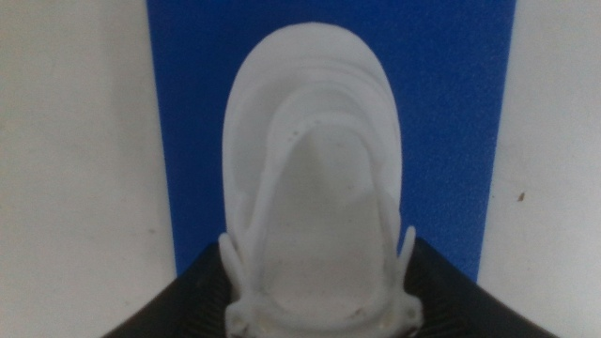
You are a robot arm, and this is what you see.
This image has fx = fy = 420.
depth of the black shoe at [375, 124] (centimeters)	not in the image
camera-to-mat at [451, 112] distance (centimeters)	13.0
